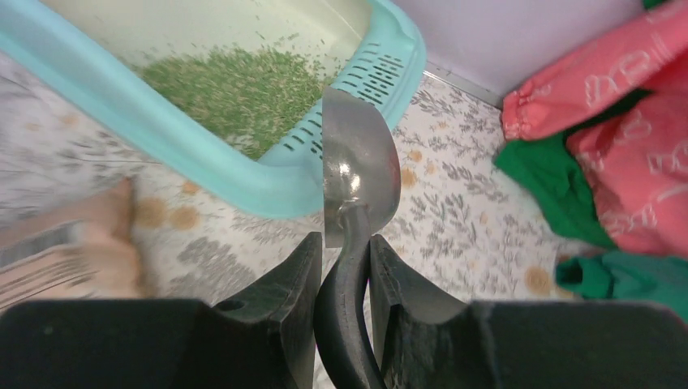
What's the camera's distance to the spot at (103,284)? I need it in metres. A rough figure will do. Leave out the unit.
0.30
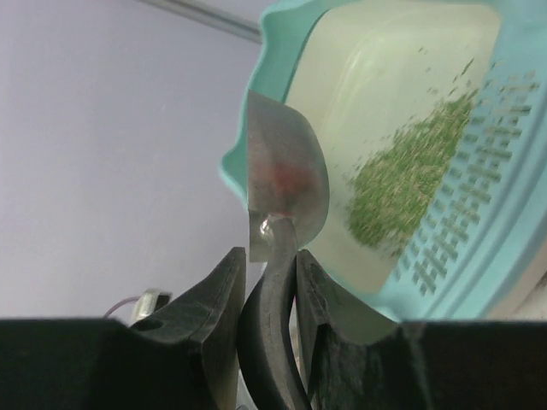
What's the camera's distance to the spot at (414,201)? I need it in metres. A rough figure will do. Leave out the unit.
0.43
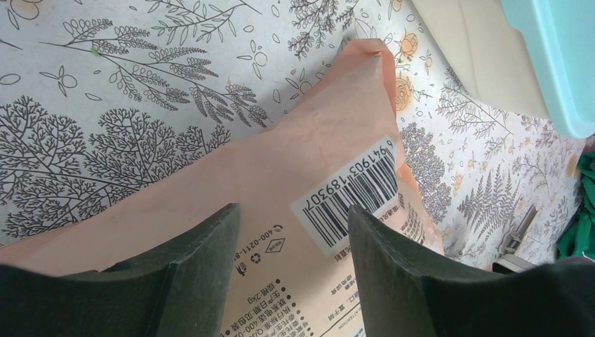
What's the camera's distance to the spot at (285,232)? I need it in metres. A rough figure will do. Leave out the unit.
0.15
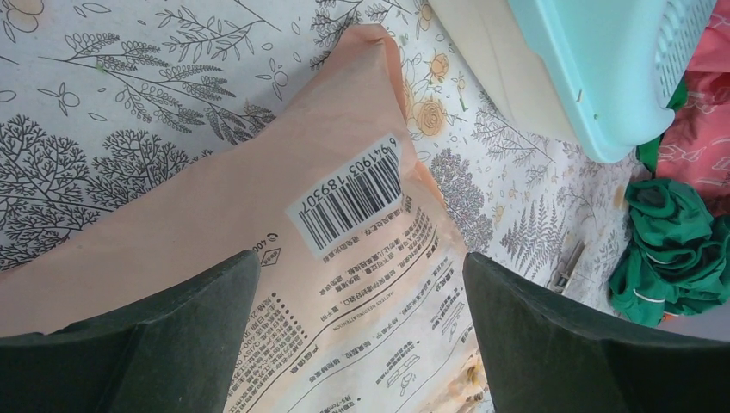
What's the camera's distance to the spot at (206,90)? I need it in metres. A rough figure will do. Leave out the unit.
0.18
